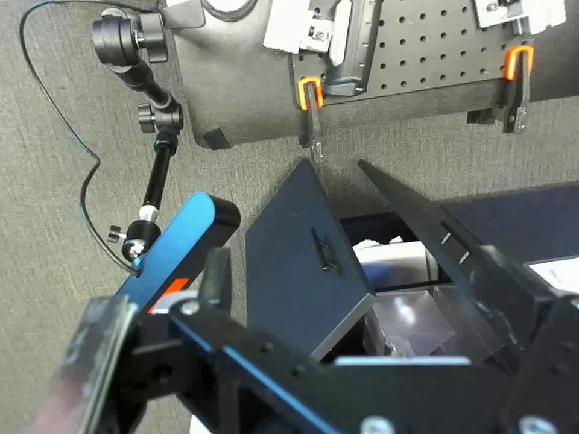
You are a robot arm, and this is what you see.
- Give a pixel on the bench, and its distance along the optical axis in inches.
- column 244, row 90, 22.9 inches
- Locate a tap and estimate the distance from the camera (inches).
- This image doesn't seem to have a tap in it.
- Point to a clamp, then give the depth in inches.
- column 313, row 123, 22.6 inches
